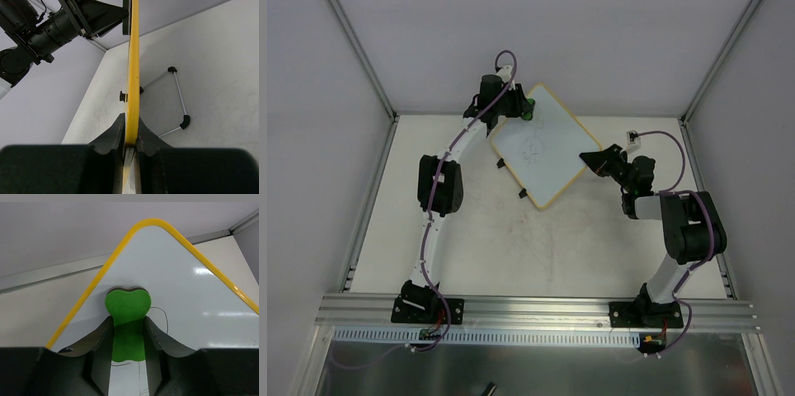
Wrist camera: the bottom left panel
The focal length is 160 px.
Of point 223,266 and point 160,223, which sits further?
point 223,266

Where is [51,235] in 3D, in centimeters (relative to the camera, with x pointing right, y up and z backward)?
(-10.2, 8.6, -20.3)

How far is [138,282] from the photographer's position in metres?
0.147

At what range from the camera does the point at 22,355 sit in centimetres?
3.4

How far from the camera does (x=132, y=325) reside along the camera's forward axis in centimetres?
13.7

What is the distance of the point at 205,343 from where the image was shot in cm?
17.2

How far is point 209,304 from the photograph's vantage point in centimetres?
15.9

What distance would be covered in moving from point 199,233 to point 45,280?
445mm

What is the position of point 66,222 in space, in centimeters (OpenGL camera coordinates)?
(-7.8, 9.7, -19.3)

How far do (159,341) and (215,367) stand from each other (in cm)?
5.7

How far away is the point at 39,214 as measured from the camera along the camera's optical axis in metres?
0.164

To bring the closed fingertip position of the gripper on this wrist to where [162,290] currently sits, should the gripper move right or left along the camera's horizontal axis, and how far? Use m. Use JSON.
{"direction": "right", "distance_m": 0.032}

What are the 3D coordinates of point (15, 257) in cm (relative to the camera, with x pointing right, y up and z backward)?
(-15.6, 6.0, -21.4)

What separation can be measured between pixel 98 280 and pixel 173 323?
0.282 ft

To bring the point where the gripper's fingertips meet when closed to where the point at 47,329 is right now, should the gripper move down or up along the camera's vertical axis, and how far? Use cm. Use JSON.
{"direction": "down", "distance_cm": 2.7}

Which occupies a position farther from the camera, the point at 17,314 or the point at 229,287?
the point at 17,314

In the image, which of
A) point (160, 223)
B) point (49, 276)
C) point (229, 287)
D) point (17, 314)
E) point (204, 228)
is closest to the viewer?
point (160, 223)

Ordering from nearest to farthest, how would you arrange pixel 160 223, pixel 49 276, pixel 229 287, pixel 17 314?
pixel 160 223
pixel 229 287
pixel 17 314
pixel 49 276

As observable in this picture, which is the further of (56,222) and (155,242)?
(56,222)

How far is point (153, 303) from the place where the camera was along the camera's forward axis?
0.155 meters

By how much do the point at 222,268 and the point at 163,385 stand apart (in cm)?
52.0

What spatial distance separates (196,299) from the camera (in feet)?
0.515

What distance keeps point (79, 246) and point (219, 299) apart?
0.223 metres

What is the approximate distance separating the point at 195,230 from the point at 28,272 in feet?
1.351

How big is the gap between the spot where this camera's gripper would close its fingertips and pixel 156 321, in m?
0.031

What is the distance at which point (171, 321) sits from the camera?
0.162 m

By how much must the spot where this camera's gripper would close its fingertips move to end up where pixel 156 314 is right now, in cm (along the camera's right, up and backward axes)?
(2.8, 0.4, -0.9)
